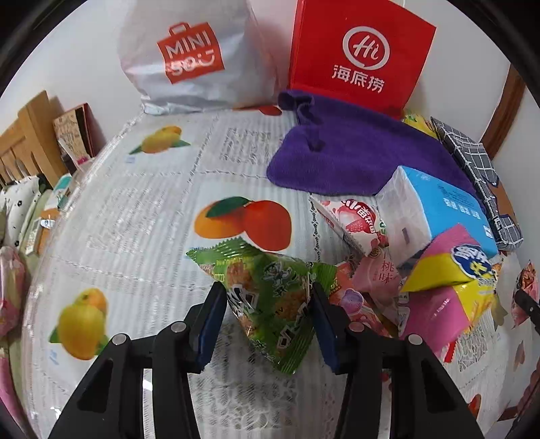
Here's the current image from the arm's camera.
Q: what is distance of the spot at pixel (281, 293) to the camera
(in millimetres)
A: 90 mm or so.
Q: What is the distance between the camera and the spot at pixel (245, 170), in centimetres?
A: 21.2 cm.
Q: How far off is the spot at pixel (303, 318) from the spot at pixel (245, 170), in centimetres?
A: It comes to 16.4 cm.
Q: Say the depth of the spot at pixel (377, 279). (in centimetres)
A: 13.2 cm, roughly.
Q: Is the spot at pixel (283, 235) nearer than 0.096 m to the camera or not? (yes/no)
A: no
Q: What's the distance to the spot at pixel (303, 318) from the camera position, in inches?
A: Depth: 3.9 in.
